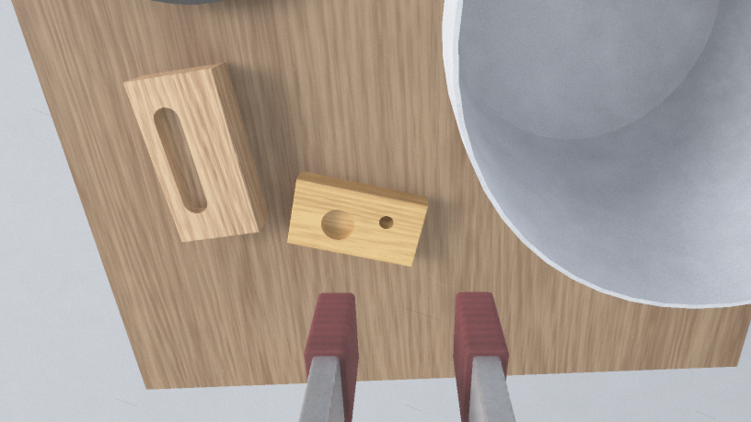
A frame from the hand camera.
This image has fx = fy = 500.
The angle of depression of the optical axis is 66 deg.
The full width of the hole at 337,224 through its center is 17 mm.
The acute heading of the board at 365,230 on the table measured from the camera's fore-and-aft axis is 83 deg.
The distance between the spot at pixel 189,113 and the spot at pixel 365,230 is 100 mm.
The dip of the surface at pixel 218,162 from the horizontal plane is 0 deg.
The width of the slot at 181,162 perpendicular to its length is 12 mm.
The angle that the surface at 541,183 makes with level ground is 82 deg.
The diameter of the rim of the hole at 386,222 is 7 mm.
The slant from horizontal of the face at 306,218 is 0 deg.
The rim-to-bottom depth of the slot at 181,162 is 7 mm.
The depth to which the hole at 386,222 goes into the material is 9 mm.
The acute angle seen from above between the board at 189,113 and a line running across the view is 81 deg.
